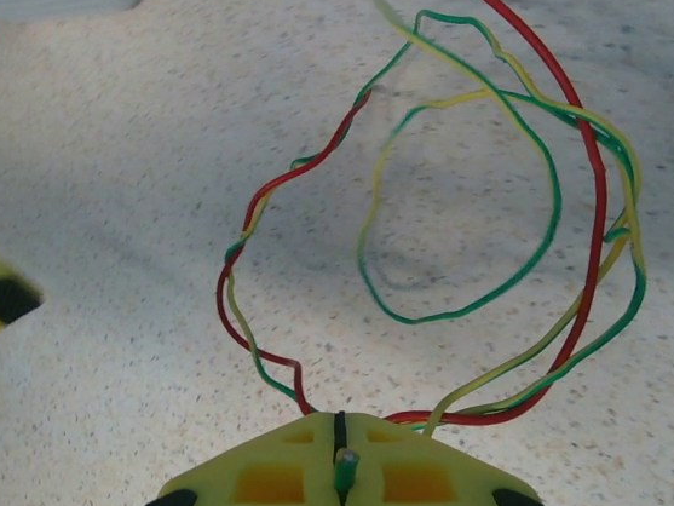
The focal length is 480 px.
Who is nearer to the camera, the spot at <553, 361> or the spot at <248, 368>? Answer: The spot at <553, 361>.
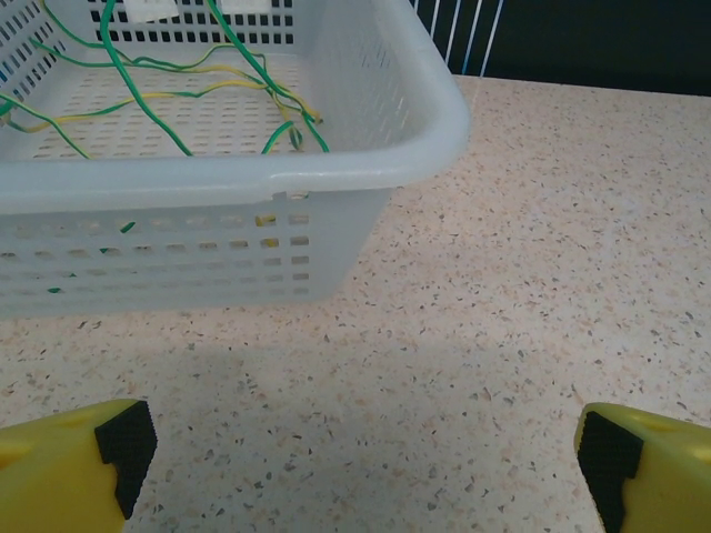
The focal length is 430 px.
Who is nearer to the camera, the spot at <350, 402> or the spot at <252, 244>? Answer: The spot at <252, 244>.
